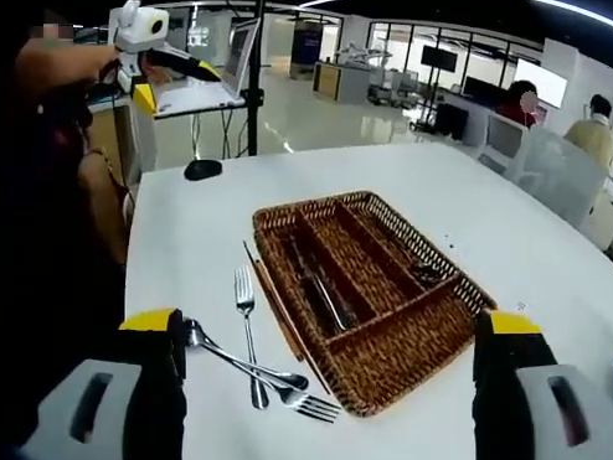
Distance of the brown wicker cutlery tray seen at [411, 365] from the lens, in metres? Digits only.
0.292

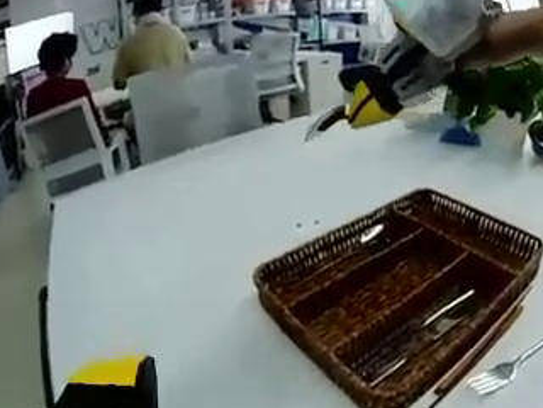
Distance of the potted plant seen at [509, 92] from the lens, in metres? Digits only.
0.668

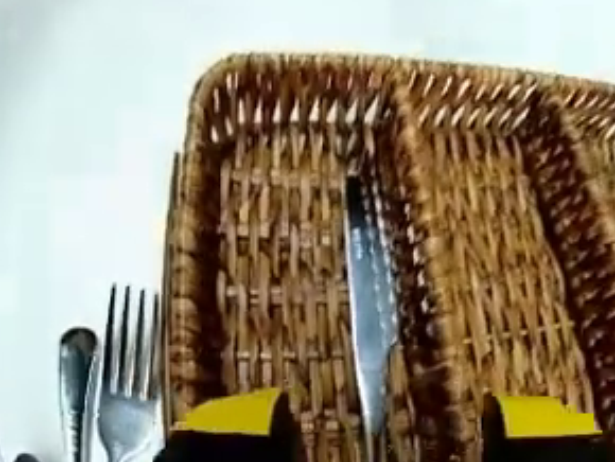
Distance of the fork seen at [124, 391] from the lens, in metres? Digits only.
0.168

